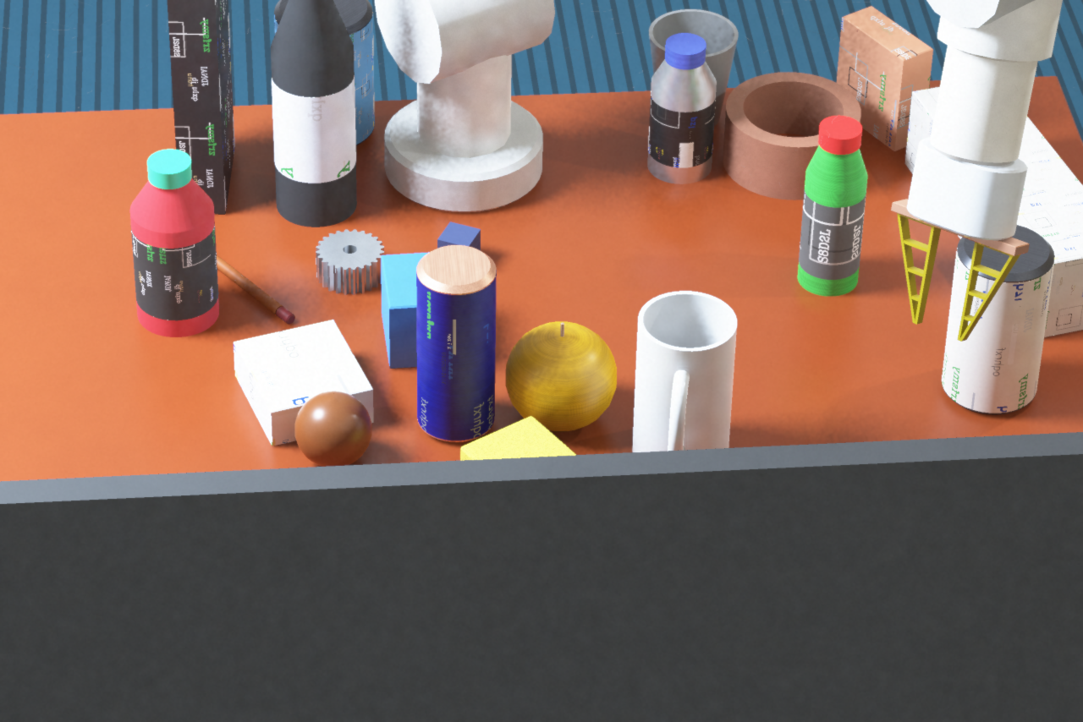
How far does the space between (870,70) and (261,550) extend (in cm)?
82.1

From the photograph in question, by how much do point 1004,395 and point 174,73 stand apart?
25.02 inches

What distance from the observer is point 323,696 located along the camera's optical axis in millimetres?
2014

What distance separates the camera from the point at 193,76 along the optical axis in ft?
7.94

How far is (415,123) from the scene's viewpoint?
253.4 centimetres

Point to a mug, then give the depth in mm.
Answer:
(684, 373), 2201 mm

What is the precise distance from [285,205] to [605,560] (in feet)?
2.00

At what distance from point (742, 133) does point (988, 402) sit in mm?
321

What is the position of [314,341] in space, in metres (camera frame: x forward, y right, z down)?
(2.327, -0.157, -0.014)

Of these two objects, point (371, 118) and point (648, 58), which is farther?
point (648, 58)

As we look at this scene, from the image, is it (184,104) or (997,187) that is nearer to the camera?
(997,187)

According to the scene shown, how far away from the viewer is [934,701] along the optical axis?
2064 mm

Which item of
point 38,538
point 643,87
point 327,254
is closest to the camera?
point 38,538

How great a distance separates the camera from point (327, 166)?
245.4 centimetres

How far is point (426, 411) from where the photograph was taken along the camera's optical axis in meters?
2.28

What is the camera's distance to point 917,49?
253.7 centimetres

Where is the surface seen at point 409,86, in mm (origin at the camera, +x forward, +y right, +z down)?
(4254, -168, -347)

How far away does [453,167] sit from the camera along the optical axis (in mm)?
2489
